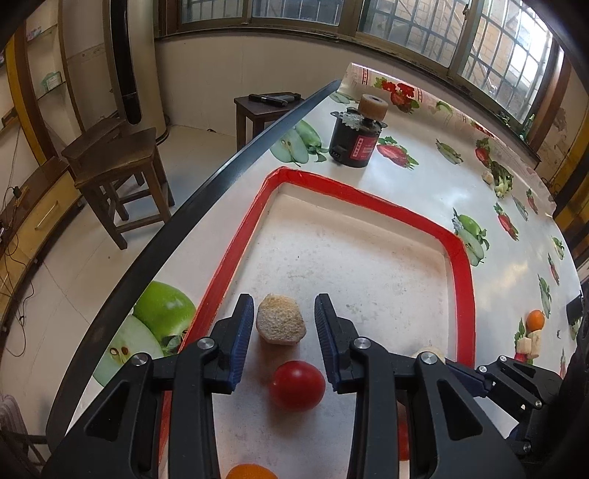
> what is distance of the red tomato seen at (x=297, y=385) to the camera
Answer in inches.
4.0
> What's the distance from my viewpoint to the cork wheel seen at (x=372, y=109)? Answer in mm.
208
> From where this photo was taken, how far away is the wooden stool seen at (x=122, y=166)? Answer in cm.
65.4
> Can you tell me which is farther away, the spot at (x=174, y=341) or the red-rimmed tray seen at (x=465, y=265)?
red-rimmed tray seen at (x=465, y=265)
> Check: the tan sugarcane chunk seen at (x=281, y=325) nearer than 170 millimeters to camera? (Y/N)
Y
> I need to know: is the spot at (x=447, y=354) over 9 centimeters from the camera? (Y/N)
Y
